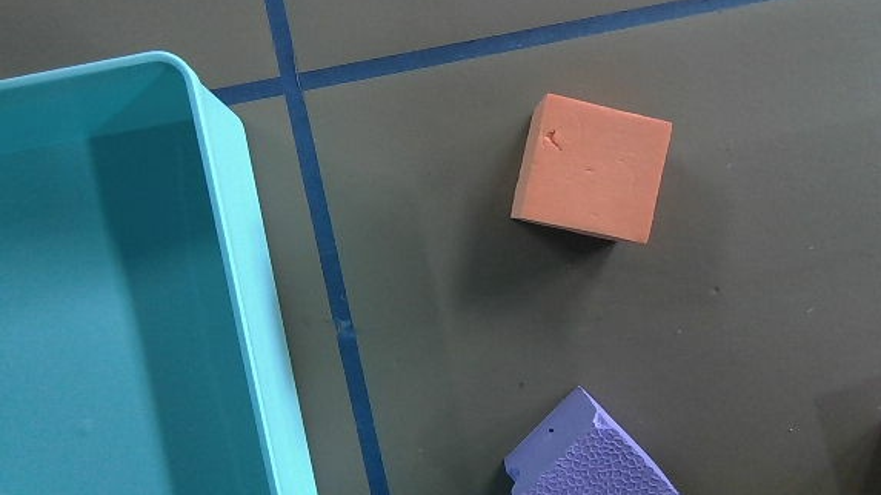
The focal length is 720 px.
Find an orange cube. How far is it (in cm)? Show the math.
Pixel: (592, 159)
Endpoints: (578, 231), (606, 108)
Size in the image = √((606 − 578)² + (231 − 108)²) = 126 px
Actual size ≈ 6.0 cm
Depth = focal length × actual size ÷ size in the image = 720 × 6.0 ÷ 126 = 34.3 cm
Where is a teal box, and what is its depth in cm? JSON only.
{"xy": [156, 461], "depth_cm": 37.9}
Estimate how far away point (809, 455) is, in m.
0.410
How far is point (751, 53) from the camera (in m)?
0.404
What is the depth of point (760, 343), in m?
0.407
